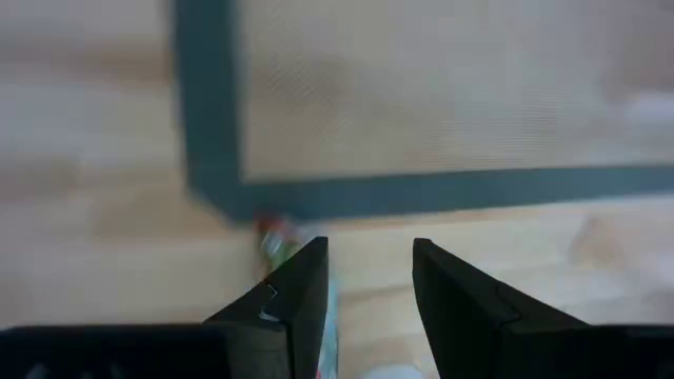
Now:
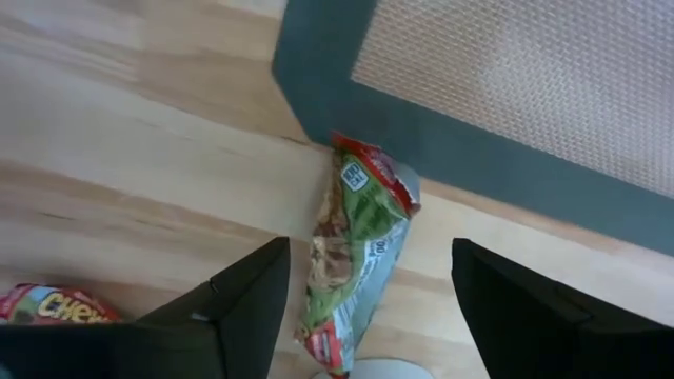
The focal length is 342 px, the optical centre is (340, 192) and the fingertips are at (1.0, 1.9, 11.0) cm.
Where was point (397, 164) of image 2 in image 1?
[302, 224]
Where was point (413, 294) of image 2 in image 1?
[375, 305]
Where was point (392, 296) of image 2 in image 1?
[354, 314]
